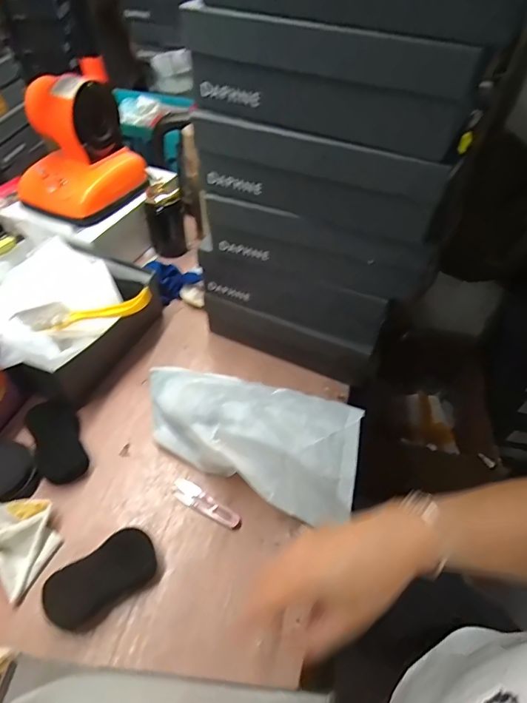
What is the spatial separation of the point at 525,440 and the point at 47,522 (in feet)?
3.183

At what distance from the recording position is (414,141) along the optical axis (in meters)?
0.408

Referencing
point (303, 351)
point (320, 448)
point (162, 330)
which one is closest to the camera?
point (320, 448)

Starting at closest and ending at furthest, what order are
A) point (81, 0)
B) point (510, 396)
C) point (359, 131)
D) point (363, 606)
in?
point (363, 606), point (359, 131), point (510, 396), point (81, 0)

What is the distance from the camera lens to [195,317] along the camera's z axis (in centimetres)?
79.7

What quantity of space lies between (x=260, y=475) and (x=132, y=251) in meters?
0.592

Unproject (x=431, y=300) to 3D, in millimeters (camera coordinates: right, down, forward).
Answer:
(426, -129, 1074)

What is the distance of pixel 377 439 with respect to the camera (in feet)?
3.141

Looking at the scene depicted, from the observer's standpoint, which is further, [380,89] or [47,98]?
[47,98]

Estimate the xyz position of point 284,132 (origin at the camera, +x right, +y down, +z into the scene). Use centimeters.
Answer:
(2.3, -23.9, 46.0)

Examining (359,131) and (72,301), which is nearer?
(359,131)

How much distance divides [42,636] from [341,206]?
58.4cm

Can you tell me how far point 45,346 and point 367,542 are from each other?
1.641 feet

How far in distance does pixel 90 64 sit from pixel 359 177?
590 mm

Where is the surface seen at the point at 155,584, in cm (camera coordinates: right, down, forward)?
(-12.9, 27.9, 50.5)

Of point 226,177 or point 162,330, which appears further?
point 162,330

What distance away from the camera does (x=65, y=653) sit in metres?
0.456

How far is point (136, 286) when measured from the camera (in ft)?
2.446

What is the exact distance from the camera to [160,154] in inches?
37.43

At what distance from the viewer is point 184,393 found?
591 mm

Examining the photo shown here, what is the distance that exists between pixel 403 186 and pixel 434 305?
699 millimetres

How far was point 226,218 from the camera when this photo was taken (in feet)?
1.867

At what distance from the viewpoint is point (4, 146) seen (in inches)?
37.44
